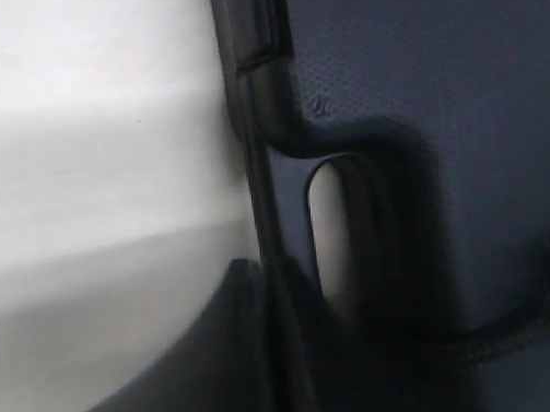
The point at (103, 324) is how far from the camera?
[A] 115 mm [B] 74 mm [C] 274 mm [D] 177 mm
D
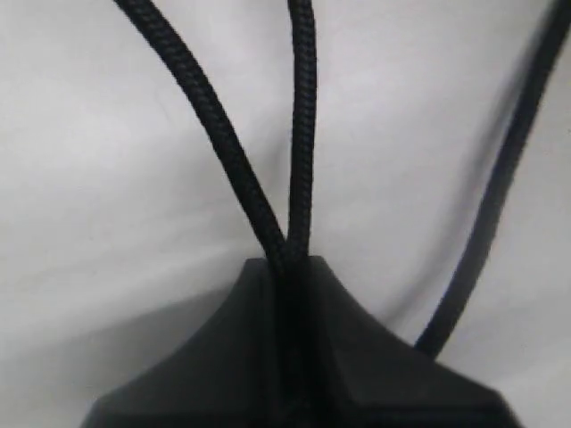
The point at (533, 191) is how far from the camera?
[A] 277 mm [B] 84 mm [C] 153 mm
C
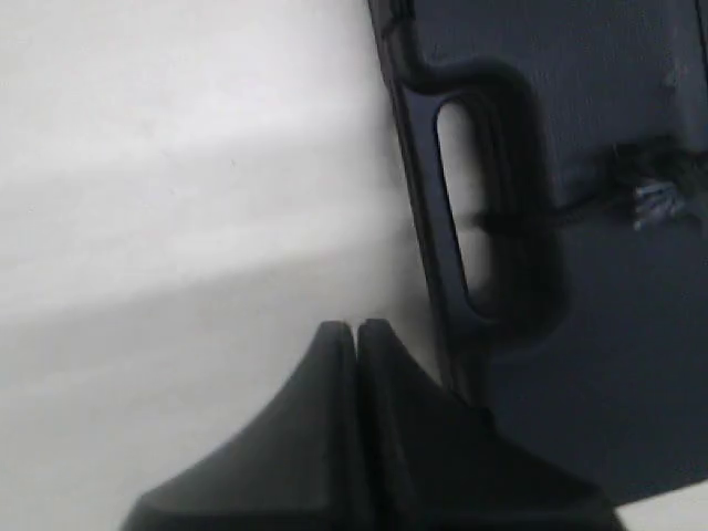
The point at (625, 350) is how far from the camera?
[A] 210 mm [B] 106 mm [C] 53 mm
A
